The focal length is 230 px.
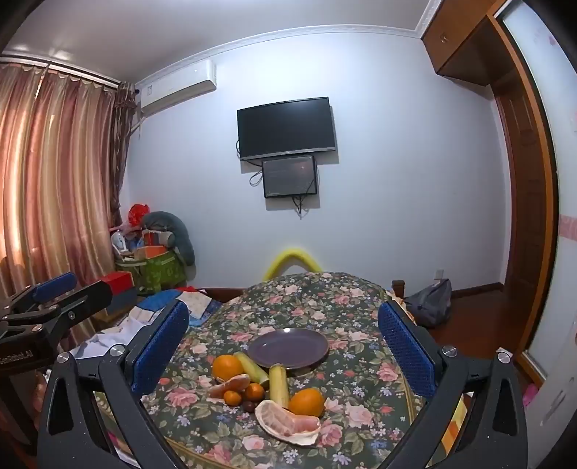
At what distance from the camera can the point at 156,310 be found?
3.243ft

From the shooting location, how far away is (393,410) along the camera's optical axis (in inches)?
11.01

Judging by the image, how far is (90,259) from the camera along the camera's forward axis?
1.31 m

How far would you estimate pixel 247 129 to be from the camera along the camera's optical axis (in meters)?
1.60

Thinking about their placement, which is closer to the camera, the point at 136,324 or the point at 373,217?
the point at 136,324

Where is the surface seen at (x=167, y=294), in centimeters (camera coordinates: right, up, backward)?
(-71.1, -34.9, -117.0)

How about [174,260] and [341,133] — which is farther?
[174,260]

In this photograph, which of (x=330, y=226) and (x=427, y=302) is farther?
(x=330, y=226)

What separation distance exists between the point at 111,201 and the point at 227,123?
134.9 cm

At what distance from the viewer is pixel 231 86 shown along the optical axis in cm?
162.6

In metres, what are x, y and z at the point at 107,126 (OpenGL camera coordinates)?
(-1.767, 1.091, -1.506)

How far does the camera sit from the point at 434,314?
123.7cm

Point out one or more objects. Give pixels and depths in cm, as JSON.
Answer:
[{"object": "grey bag", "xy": [431, 301], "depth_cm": 130.4}, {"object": "pomelo wedge", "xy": [230, 385], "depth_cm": 33.5}, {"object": "dark purple plate", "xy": [288, 348], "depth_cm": 51.3}, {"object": "opened pomelo segment", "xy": [287, 422], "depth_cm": 25.4}]

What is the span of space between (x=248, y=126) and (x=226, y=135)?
0.778 feet

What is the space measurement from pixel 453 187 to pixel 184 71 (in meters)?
2.56

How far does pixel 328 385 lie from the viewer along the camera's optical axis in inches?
14.34

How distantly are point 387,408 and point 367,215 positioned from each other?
1.48m

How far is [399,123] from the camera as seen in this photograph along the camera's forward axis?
1.48 meters
